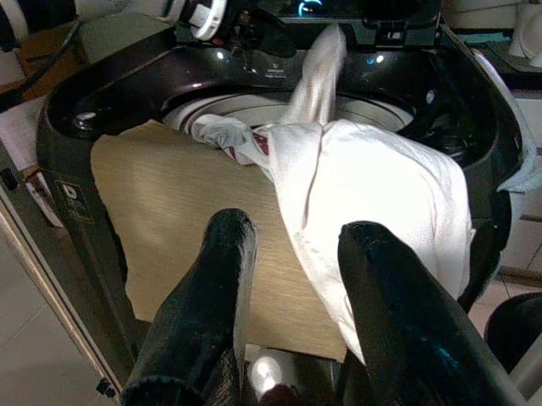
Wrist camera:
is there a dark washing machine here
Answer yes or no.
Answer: Yes
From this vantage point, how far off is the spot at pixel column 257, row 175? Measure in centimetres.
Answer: Around 33.5cm
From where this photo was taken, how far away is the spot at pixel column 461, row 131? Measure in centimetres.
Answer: Around 35.3cm
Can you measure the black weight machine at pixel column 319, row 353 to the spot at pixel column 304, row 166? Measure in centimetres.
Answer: This image doesn't seem to have a black weight machine in it.
